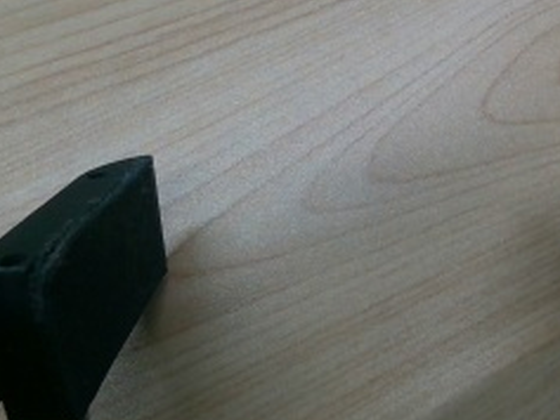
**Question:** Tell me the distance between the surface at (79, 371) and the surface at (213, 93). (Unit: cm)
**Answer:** 7.0 centimeters

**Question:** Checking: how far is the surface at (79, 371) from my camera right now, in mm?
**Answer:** 71 millimeters

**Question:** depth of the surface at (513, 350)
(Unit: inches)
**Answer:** 3.6 inches

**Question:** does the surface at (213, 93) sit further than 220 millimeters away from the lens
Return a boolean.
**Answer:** false

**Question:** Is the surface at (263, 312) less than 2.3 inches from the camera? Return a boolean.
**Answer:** false

